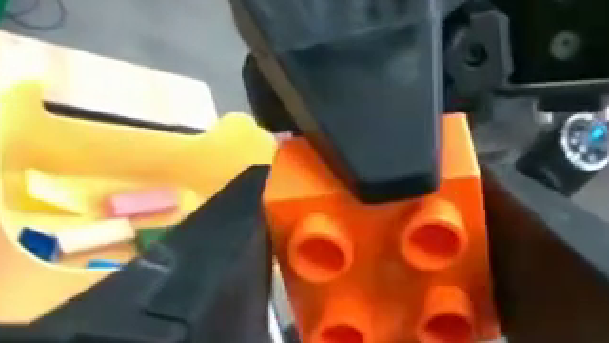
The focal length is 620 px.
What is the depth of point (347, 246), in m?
0.088
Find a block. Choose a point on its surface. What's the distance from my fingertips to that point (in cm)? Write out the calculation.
Where the fingertips would meet: pixel (391, 197), depth ~ 10.9 cm
Block: pixel (111, 231), depth ~ 57.8 cm
Forward = object depth - fingertip depth = 57.8 - 10.9 = 46.9 cm
Right of the fingertips ~ -21.6 cm
Down from the fingertips ~ 11.2 cm
Distance = sqrt(forward**2 + right**2 + down**2) = sqrt(46.9**2 + (-21.6)**2 + 11.2**2) = 52.8 cm
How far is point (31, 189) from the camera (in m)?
0.555
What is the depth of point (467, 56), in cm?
17.3
